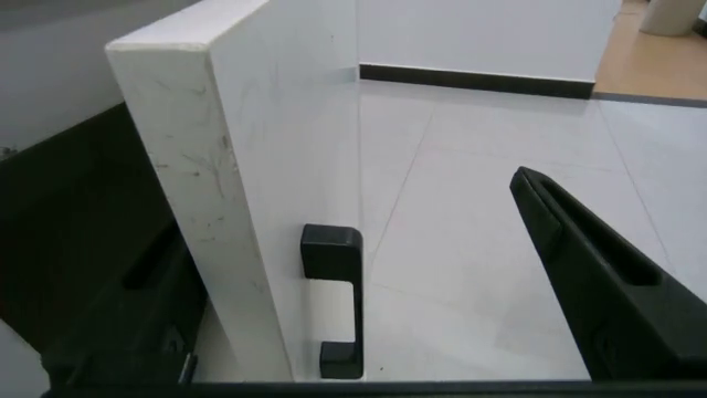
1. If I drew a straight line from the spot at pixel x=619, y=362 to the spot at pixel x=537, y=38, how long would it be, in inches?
Around 64.7 inches
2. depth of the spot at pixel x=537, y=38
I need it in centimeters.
Around 141.8 centimeters
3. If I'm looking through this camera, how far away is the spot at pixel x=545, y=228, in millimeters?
Around 108 millimeters
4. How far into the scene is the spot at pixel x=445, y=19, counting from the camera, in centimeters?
Around 143.4 centimeters
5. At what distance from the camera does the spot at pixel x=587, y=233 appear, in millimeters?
Around 98 millimeters
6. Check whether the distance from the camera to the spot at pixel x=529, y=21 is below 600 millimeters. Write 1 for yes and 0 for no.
0
